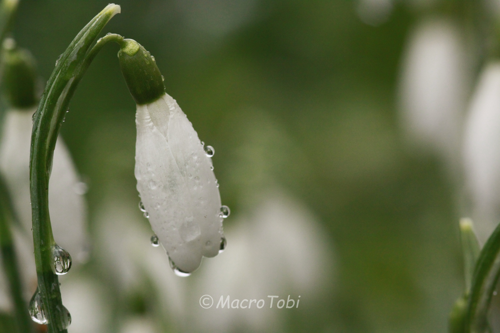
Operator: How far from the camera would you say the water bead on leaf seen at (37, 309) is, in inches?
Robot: approximately 3.4 in
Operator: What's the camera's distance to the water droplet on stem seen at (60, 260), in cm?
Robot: approximately 8.6 cm
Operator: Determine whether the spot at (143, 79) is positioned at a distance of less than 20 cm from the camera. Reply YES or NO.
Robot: YES
